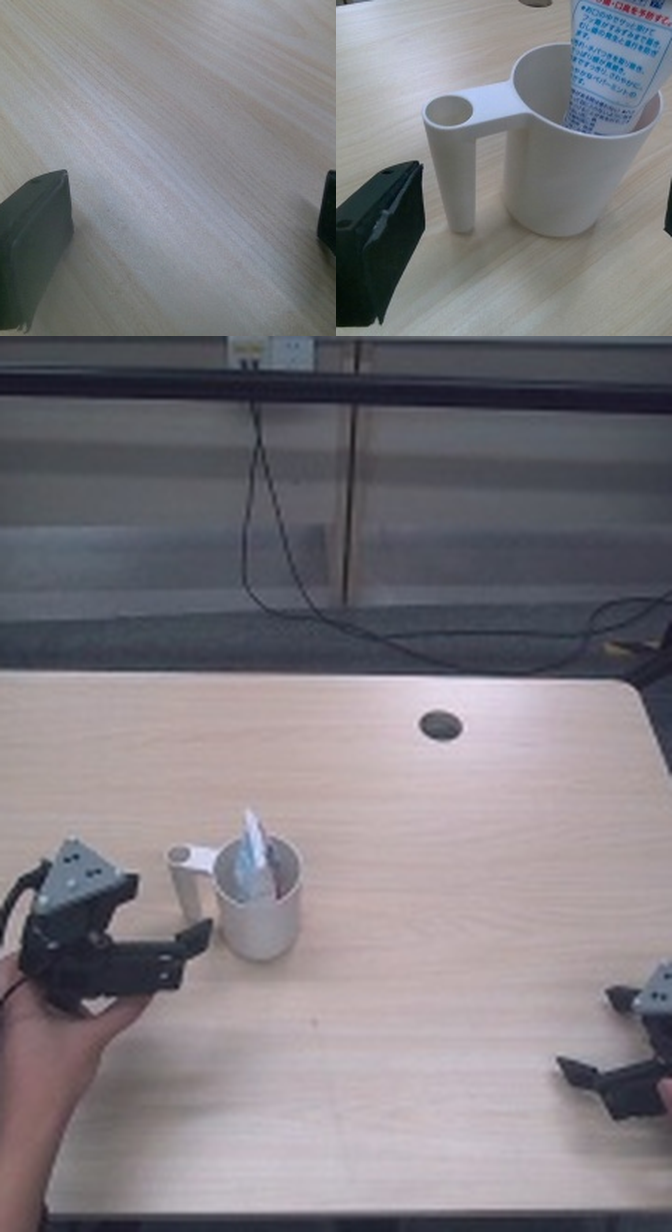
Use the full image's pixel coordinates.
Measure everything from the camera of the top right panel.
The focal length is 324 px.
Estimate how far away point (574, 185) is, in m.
0.16
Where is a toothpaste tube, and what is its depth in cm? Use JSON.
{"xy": [623, 46], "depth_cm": 12.7}
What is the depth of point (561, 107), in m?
0.21
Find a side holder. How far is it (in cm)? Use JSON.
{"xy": [452, 164], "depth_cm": 14.6}
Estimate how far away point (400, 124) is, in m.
0.27
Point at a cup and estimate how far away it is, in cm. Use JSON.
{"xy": [571, 164], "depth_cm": 15.0}
